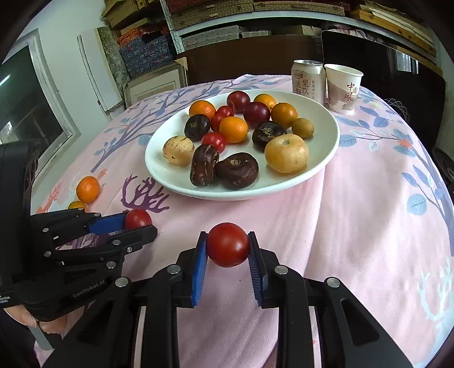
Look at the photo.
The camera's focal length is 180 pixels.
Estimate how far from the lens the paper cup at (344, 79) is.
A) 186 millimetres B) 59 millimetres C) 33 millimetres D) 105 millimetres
A
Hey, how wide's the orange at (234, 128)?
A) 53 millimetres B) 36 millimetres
B
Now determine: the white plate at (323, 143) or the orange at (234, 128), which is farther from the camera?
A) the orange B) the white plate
A
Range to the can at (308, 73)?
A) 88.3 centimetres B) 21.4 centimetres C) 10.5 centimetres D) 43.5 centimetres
B
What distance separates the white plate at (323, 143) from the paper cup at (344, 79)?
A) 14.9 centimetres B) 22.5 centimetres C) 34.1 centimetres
A
